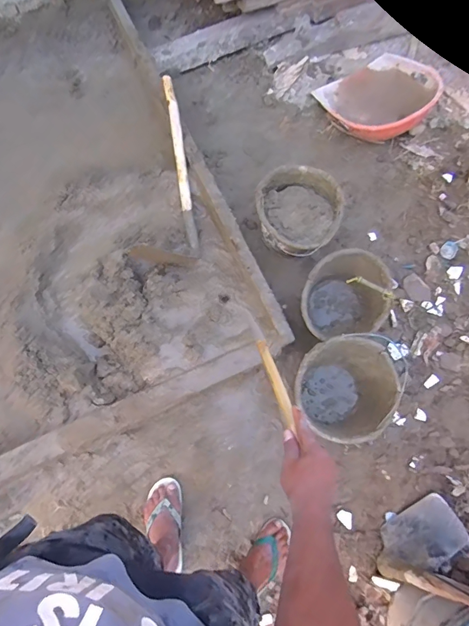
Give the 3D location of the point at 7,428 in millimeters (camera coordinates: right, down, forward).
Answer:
(-716, 363, 1303)

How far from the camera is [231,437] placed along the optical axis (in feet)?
4.250

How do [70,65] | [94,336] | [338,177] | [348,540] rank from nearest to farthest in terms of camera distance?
1. [348,540]
2. [94,336]
3. [338,177]
4. [70,65]

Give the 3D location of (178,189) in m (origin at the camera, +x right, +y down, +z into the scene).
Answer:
(-0.205, -0.455, 1.514)

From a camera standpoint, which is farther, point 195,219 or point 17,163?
point 17,163

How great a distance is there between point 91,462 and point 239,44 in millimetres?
1768

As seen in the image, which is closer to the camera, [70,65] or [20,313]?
[20,313]

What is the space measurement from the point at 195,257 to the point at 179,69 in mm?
912

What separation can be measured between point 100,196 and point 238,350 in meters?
0.754

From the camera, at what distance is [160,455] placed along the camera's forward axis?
1.288 meters

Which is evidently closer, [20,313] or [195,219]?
[20,313]

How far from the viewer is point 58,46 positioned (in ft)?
5.994

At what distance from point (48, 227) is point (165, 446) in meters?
0.865

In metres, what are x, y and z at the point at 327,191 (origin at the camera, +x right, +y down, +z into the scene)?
(0.318, -0.415, 1.404)

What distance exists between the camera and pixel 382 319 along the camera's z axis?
3.919ft

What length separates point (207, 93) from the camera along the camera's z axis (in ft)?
5.717

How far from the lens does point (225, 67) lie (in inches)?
70.98

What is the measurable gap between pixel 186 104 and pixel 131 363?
3.664ft

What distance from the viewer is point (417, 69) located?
170.8cm

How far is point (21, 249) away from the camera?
1450 millimetres

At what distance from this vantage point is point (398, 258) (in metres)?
1.499

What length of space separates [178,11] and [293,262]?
136.5 centimetres

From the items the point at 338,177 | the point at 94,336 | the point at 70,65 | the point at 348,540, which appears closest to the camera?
the point at 348,540
